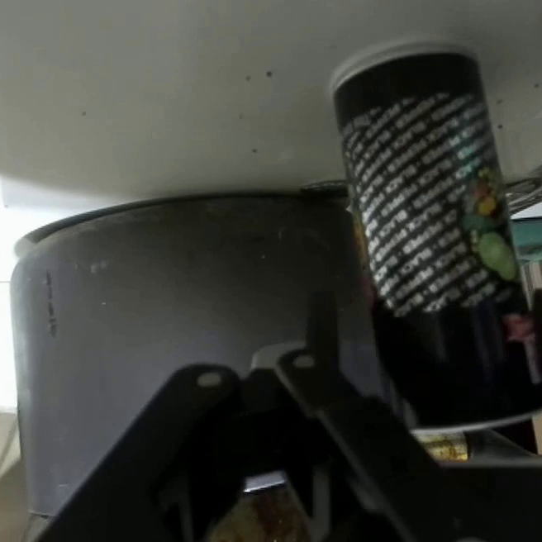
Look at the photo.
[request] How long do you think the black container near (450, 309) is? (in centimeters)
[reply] 9.3 cm end to end.
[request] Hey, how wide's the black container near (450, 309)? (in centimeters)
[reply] Somewhere near 3.7 cm.
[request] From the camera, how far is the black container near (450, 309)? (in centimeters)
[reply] The camera is 14.2 cm from the black container near (450, 309).
